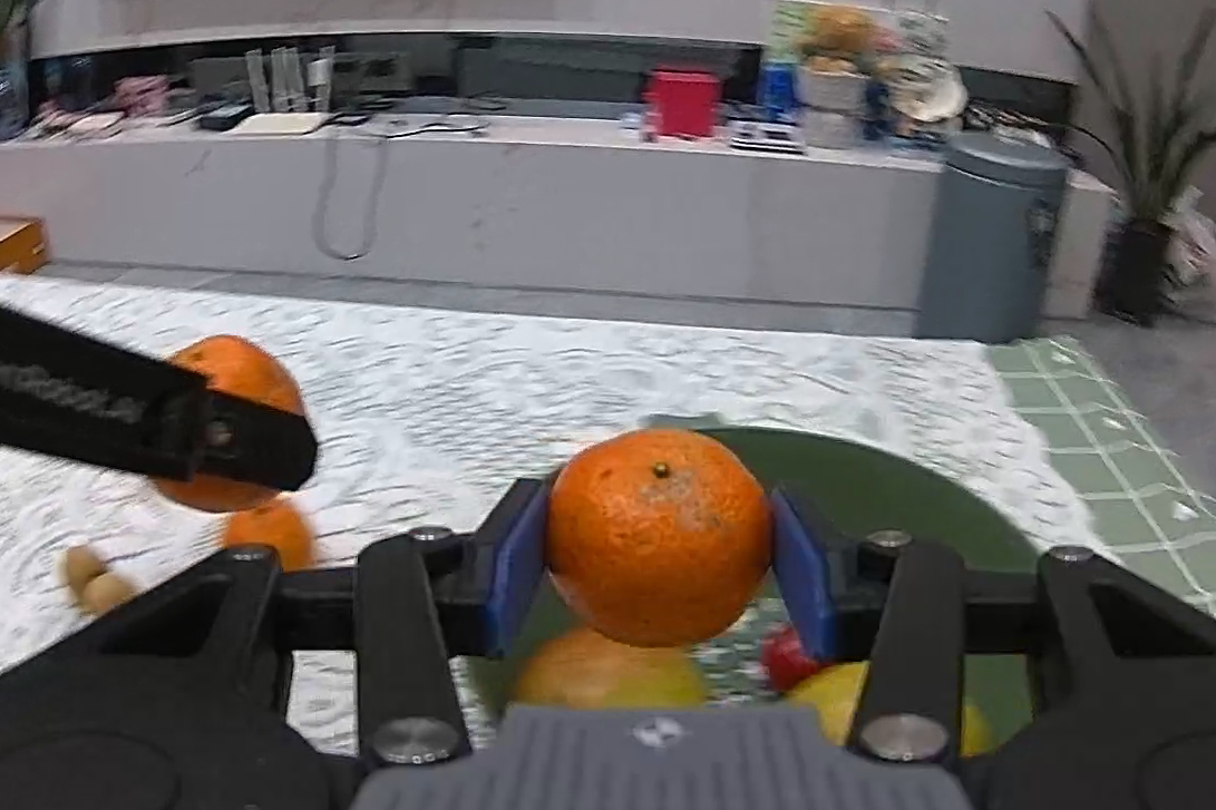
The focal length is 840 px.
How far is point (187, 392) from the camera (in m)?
0.120
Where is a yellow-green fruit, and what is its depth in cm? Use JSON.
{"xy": [577, 670], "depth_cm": 24.0}
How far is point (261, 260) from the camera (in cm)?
168.1
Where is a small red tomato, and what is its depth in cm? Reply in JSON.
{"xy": [776, 664], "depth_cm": 29.1}
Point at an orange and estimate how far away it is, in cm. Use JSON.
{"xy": [659, 534], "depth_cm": 12.2}
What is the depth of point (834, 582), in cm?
9.8
